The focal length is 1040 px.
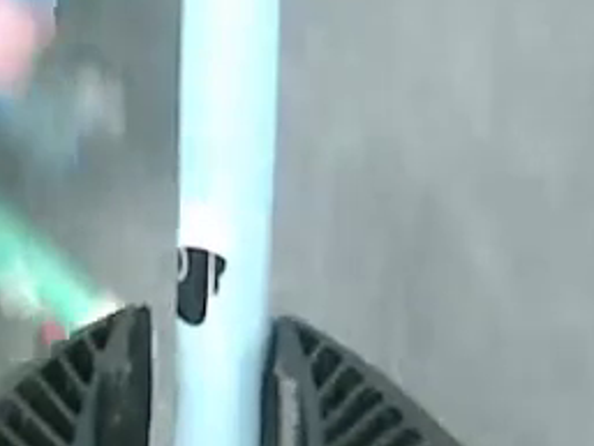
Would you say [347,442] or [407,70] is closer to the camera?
[347,442]

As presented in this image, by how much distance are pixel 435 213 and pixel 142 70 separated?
12.0 cm

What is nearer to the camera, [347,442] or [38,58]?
[347,442]

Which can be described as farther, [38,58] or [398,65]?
[398,65]

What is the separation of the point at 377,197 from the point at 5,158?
13.3 centimetres

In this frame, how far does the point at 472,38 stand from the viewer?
1.416 ft

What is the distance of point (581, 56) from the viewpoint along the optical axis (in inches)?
17.71

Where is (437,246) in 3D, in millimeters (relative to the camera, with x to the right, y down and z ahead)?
(52, 8, 383)

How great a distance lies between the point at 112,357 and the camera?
0.397ft

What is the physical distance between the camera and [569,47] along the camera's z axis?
1.475 ft

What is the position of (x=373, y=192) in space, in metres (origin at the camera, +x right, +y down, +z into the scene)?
(0.028, -0.011, 0.382)

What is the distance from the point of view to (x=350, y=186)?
1.245 feet

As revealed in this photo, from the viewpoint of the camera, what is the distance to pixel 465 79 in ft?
1.383

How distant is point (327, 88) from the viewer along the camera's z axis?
39.4 centimetres

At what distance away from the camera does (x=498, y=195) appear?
40.3 centimetres

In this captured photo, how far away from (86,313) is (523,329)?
0.530 ft

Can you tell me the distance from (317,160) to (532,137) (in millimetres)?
98

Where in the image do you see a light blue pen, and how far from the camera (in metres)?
[225,58], 0.128 metres
